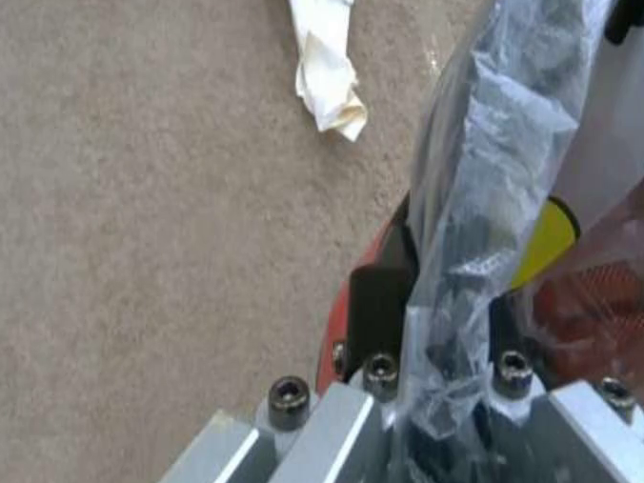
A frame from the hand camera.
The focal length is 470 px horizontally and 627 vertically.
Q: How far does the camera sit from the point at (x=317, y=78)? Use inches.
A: 19.0 inches
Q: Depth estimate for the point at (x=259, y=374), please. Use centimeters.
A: 40.9 centimeters
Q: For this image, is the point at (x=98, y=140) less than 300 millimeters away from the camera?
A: No
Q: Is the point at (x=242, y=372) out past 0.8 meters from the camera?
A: No
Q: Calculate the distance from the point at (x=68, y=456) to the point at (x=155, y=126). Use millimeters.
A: 231 millimeters
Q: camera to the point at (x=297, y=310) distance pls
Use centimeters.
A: 43.0 centimeters
